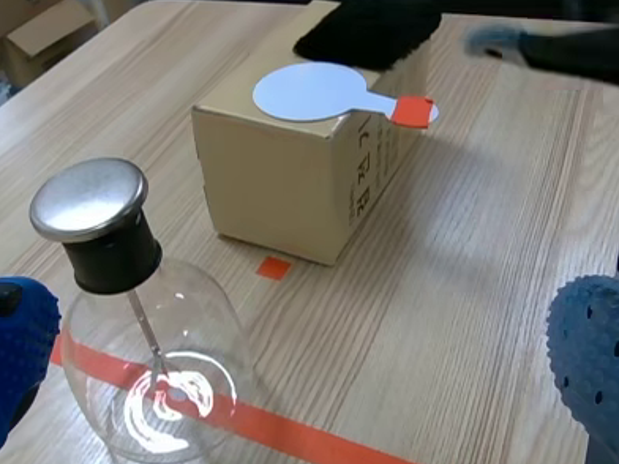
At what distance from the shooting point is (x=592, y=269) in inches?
15.95

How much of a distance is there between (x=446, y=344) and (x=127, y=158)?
32.6 centimetres

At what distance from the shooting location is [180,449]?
30.5cm

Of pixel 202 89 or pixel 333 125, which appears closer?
pixel 333 125

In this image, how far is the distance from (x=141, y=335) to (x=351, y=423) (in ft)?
0.418

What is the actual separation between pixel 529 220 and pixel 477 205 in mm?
37

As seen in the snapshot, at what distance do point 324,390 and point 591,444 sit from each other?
0.457 ft

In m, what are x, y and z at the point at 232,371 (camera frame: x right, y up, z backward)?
(-0.040, -0.073, -0.317)

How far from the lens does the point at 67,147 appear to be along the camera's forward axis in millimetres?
565

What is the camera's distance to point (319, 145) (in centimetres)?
36.4

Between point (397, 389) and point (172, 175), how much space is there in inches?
10.70

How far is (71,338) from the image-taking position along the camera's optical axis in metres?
0.282

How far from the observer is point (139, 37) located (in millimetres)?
737

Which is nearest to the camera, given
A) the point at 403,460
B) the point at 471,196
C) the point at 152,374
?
the point at 152,374

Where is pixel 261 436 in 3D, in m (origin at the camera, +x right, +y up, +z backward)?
(-0.026, -0.111, -0.329)

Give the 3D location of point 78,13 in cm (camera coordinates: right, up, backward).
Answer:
(-81.2, 76.7, -216.3)

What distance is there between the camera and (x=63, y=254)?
0.451 metres

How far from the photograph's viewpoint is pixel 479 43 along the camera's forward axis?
0.925 feet

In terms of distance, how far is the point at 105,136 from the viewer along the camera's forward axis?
0.574m

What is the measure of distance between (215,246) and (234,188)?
0.173ft

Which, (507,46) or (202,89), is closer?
(507,46)

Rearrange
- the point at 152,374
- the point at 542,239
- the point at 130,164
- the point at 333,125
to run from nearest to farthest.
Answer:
1. the point at 130,164
2. the point at 152,374
3. the point at 333,125
4. the point at 542,239

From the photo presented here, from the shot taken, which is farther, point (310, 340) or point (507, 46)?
point (310, 340)
